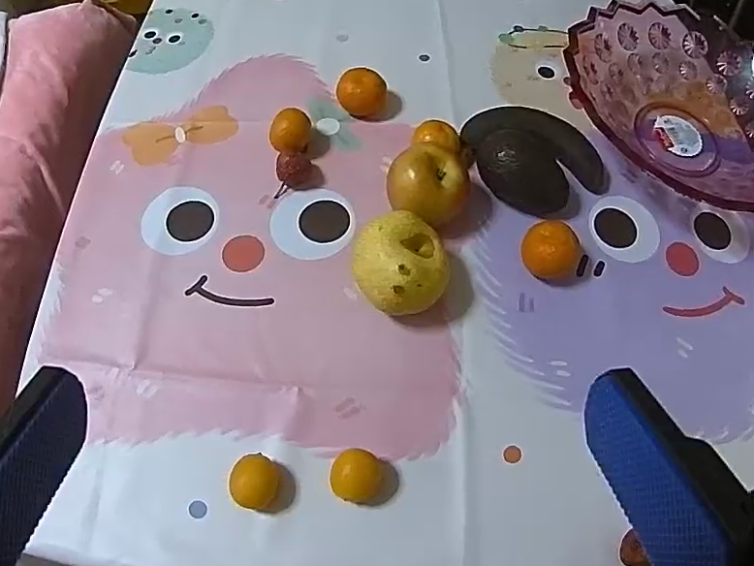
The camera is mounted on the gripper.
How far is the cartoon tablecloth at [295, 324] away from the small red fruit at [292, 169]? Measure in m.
about 0.129 meters

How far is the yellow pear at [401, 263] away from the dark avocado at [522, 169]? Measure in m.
about 0.137 meters

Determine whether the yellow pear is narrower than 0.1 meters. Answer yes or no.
yes

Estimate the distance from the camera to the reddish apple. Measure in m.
about 0.432 meters

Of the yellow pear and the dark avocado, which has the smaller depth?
the yellow pear

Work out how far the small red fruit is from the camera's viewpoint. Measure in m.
about 0.486 meters

